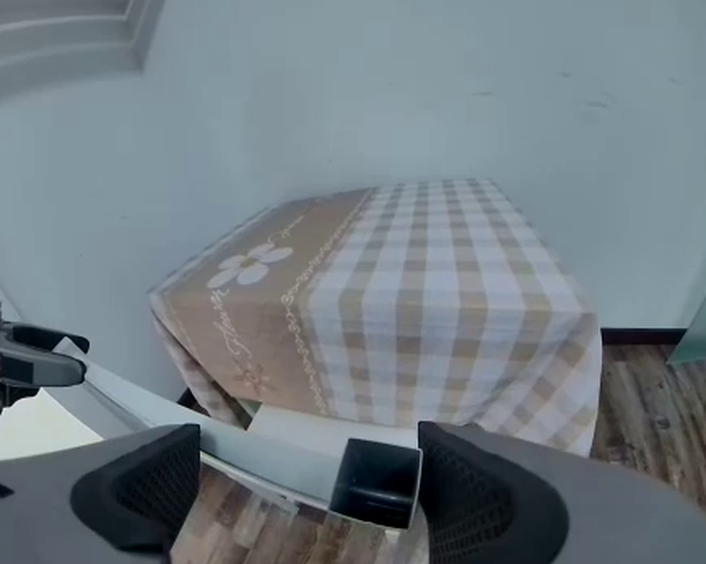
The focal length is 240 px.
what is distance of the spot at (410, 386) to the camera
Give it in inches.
13.8 in
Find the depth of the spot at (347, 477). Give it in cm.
7.3 cm
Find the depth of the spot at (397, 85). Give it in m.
0.672 m
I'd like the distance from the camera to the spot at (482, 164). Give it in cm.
73.7 cm
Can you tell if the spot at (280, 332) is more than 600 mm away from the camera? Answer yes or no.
no
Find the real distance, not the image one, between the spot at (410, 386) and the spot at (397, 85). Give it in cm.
82.5 cm
